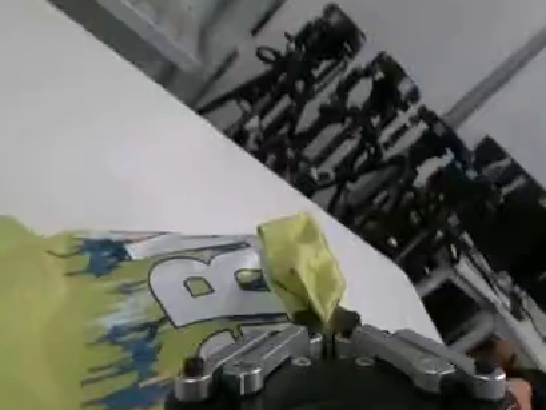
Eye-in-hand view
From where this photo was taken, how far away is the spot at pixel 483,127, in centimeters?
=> 199 centimeters
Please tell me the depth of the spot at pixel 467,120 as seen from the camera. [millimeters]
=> 1949 millimeters
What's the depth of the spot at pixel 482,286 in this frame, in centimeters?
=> 173 centimeters
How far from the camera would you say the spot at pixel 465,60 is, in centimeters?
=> 179 centimeters
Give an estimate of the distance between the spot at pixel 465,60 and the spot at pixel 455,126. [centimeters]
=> 28 centimeters
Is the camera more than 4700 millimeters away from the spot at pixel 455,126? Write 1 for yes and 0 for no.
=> 0
